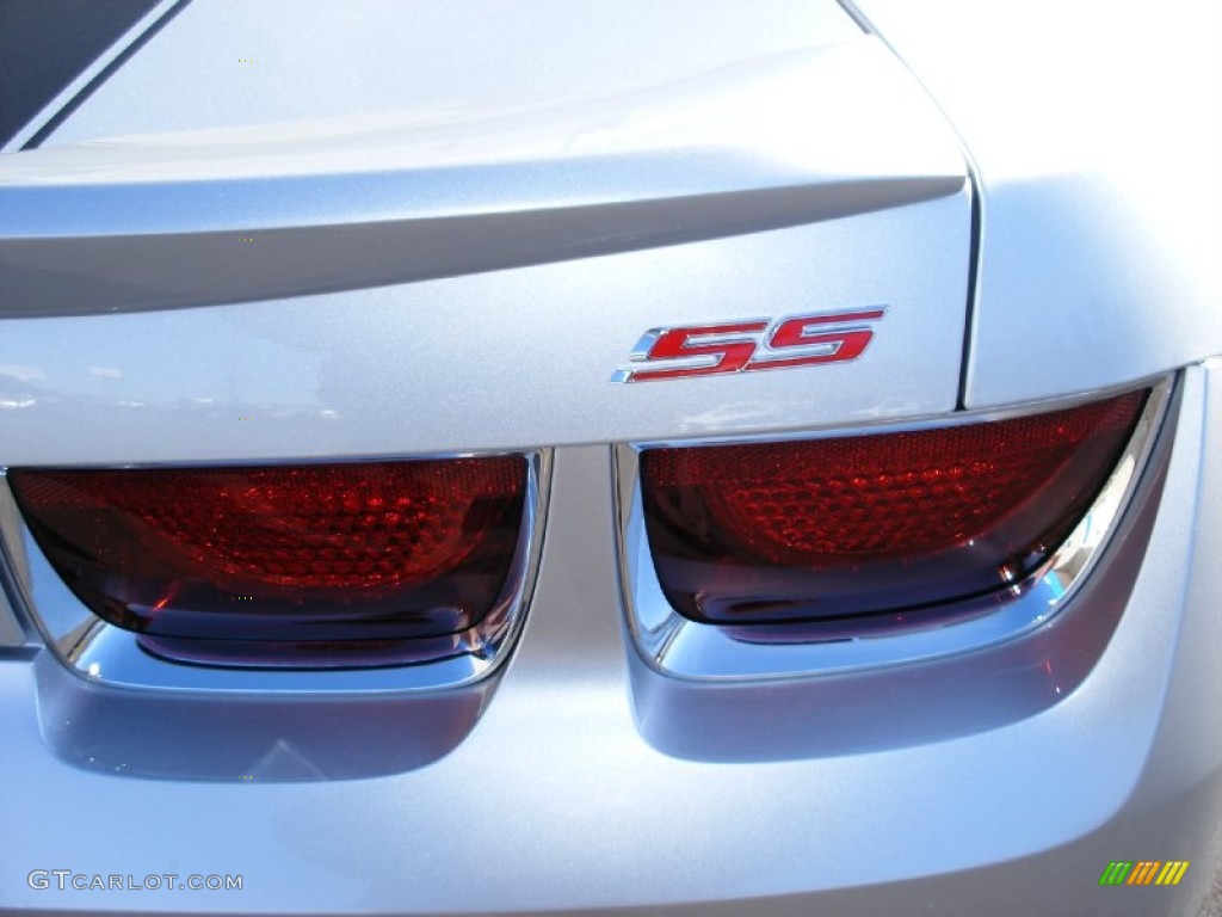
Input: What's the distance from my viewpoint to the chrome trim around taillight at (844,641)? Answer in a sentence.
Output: The depth is 95.9 cm.
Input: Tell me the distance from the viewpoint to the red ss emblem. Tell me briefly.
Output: About 85.7 cm.
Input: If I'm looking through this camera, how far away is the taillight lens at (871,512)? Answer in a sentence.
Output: That's 94.0 cm.
